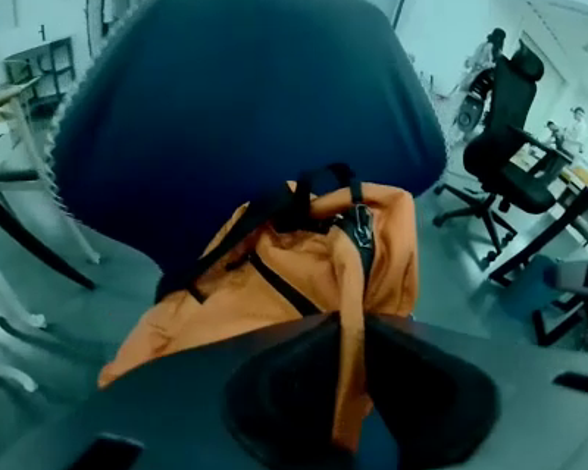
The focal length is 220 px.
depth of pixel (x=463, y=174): 1.695 m
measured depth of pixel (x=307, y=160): 0.252 m
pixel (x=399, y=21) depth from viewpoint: 1.840 m
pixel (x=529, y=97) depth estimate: 0.713 m
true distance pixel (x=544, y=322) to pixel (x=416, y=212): 0.952 m
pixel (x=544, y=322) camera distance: 0.640 m
